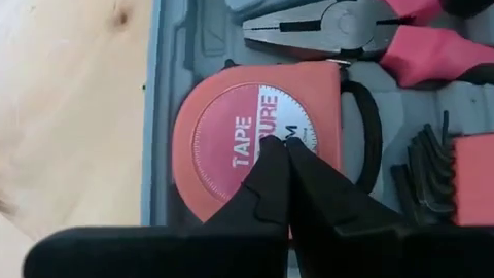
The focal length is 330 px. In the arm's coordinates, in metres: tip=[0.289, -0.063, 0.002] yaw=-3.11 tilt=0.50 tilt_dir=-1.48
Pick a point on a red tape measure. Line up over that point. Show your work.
Red tape measure: at (228, 135)
Going straight down, the gripper lands at: (281, 159)
Offset right in the image ≈ -0.017 m
Offset up in the image ≈ 0.008 m
Image right, in the arm's axes = (cos(yaw), sin(yaw)) = (cos(-3.11), sin(-3.11)) = (-1.000, -0.032)
Image up, in the arm's axes = (-sin(yaw), cos(yaw)) = (0.032, -1.000)
Move = offset right × image right + offset up × image up = -0.017 × (-1.000, -0.032) + 0.008 × (0.032, -1.000) = (0.017, -0.007) m
Target = tip + move = (0.289, -0.063) + (0.017, -0.007) = (0.306, -0.070) m
Length of the move = √(0.017² + (-0.007)²) = 0.018 m
Already lined up (within 0.02 m)? 0.018 < 0.02, so yes
